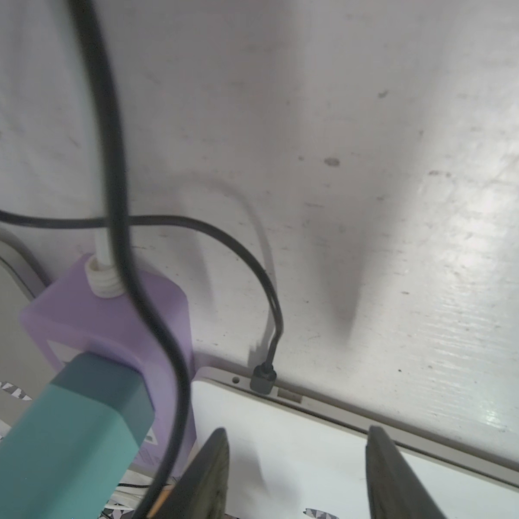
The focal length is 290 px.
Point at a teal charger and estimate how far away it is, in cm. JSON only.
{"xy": [53, 469], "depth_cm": 8.5}
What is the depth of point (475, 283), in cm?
8.1
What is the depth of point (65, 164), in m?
0.092
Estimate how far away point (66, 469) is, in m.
0.085
